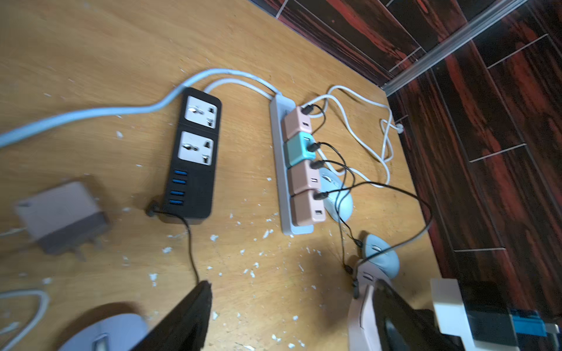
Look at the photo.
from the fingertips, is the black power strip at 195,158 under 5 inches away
no
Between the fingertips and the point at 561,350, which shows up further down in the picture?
the point at 561,350
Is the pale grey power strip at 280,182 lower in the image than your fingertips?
no
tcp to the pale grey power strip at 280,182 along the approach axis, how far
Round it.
roughly 9 inches
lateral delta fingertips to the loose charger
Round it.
left 7 inches
